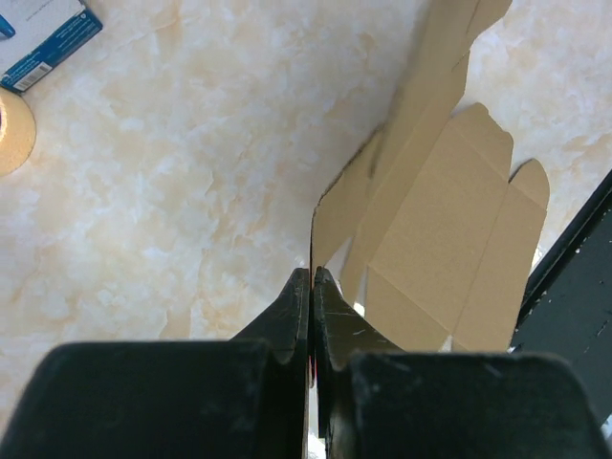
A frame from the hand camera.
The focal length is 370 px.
Calculate the distance from the box seen at column 449, row 239 to the point at column 82, row 29. Answer in millimeters.
Approx. 421 millimetres
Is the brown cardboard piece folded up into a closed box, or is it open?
It is open, with its panels and flaps spread out.
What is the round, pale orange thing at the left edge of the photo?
It looks like a roll of tape.
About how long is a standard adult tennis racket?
A standard adult tennis racket is about 69 centimetres (27 inches) long.
How far away does the point at column 529, row 55 sit from the point where this was shot? Answer in millimeters.
Approx. 381 millimetres
What's the distance between the point at column 529, row 55 and the point at column 549, row 37? Answer in millimeters.
Approx. 28 millimetres
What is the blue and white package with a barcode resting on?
It is resting on the cream, marble-patterned surface.
